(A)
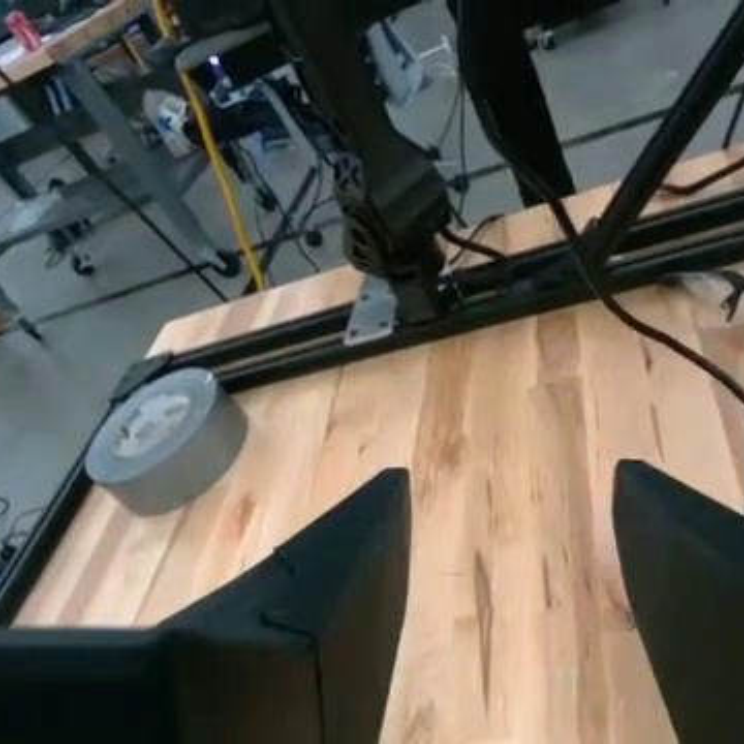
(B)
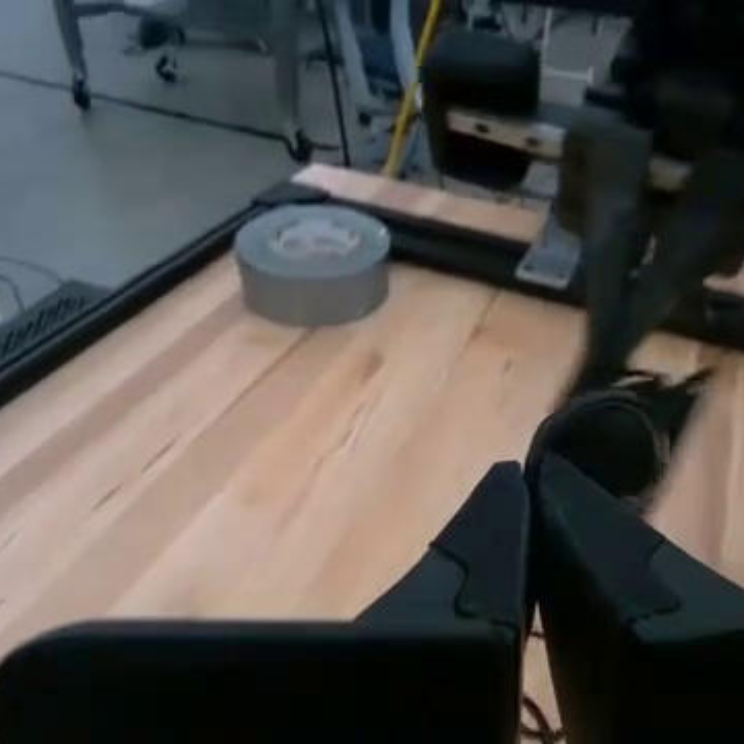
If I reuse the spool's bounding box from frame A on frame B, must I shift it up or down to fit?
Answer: up
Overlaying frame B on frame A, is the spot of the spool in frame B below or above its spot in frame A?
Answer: above
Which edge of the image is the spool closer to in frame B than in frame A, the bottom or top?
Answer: top
